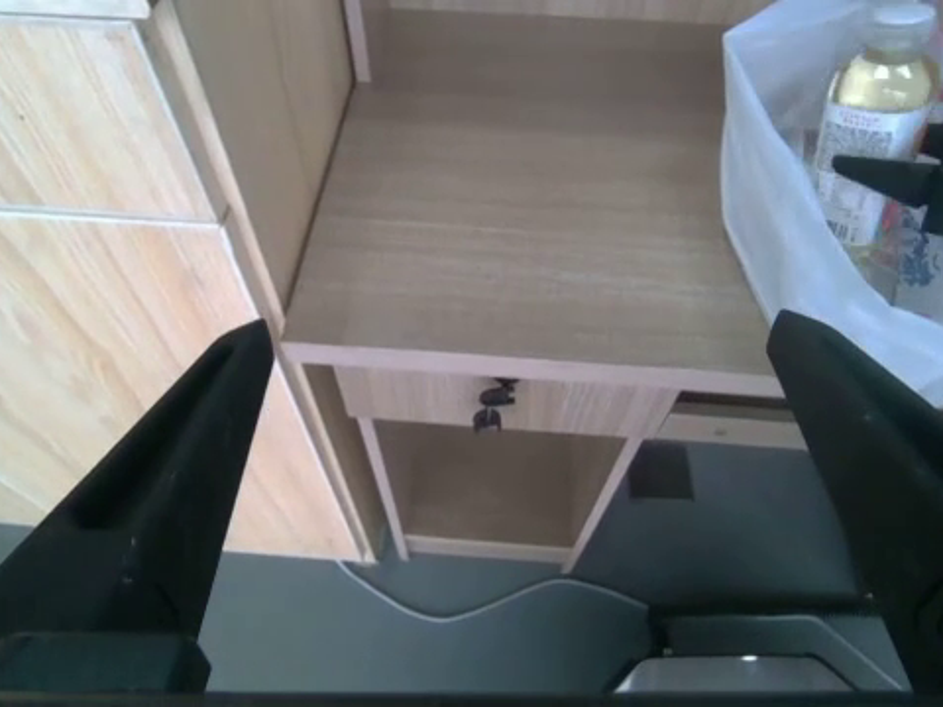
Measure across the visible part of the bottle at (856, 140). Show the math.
Physical size ≈ 6.5 cm
Edge pixels: (819, 132), (915, 154)
Size in pixels = √((915 - 819)² + (154 - 132)²) = 98 px
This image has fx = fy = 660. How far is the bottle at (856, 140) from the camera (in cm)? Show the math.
Distance = focal length × physical size / size in pixels = 660 × 6.5 / 98 = 43.8 cm
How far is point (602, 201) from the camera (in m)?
0.565
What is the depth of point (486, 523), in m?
1.002
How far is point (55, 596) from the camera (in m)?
0.073
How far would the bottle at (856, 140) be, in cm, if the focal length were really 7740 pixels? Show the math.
Distance = focal length × physical size / size in pixels = 7740 × 6.5 / 98 = 513.4 cm
